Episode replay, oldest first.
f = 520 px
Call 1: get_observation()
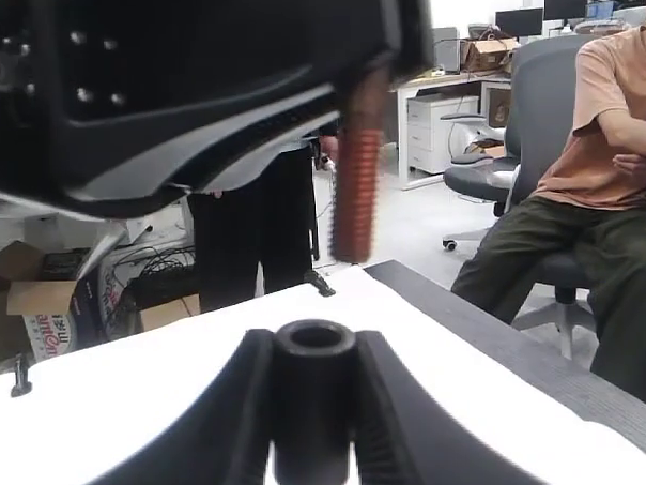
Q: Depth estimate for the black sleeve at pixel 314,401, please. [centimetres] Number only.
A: 10.8
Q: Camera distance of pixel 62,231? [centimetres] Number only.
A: 218.2
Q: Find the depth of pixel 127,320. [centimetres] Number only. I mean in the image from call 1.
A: 190.9
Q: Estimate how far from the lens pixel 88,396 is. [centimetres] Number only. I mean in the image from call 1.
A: 59.8
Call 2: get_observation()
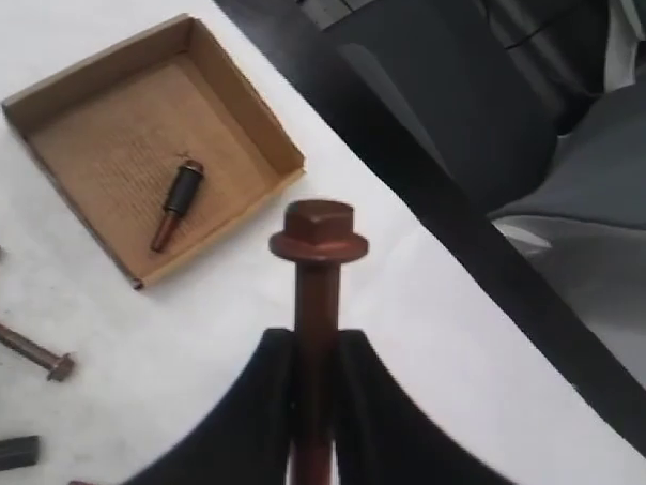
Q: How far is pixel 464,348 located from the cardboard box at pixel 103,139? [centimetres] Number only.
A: 35.1
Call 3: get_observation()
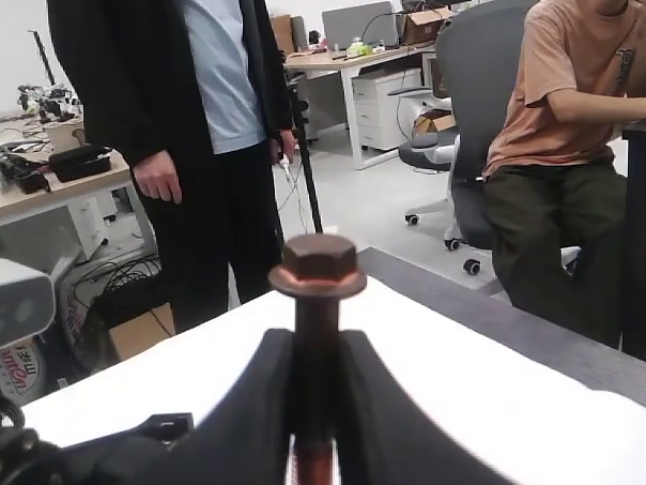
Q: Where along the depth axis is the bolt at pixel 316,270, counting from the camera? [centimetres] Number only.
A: 10.6
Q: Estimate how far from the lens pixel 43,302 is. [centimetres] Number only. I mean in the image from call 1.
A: 183.1
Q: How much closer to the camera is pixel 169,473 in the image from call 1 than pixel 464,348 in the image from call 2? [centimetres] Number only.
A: 41.4
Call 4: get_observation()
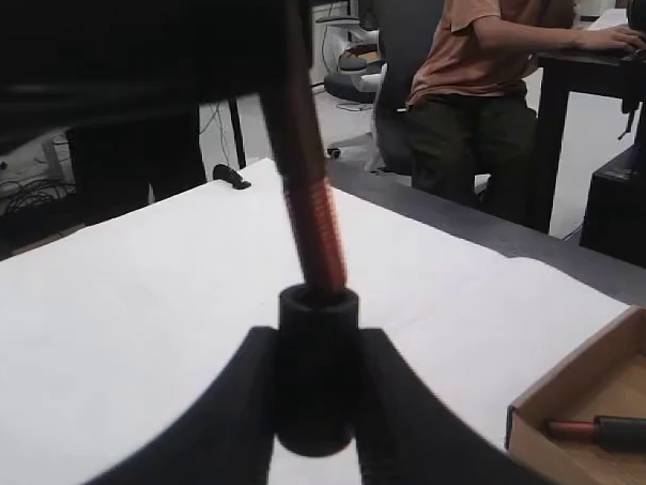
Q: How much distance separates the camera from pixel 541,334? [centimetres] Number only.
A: 43.6
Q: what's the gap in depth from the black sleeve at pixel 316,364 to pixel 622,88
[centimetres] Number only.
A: 100.3
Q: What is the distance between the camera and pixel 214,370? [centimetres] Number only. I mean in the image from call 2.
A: 39.1
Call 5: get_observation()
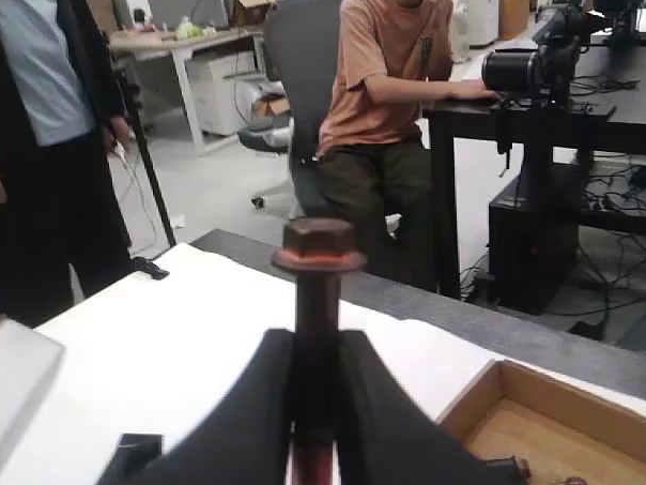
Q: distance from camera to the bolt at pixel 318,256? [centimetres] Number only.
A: 10.9
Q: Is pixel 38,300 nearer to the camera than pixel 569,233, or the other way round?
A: pixel 38,300
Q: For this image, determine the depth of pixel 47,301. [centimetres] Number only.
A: 124.1
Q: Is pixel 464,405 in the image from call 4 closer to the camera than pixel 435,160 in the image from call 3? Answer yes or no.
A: Yes.
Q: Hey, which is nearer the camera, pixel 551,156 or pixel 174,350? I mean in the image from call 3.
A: pixel 174,350
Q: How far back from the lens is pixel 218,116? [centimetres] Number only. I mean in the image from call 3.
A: 114.7
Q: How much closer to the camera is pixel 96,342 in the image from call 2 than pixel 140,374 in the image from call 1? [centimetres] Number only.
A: 26.1
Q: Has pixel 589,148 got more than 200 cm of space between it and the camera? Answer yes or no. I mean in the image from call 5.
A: No.
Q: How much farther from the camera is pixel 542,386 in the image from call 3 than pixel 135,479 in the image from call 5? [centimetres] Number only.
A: 44.7
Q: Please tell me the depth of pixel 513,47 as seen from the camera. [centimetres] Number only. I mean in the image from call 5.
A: 95.5
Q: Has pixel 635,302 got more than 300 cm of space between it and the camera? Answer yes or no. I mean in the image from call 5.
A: No.
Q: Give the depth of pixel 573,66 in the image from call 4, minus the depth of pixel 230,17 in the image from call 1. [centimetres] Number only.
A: 106.8
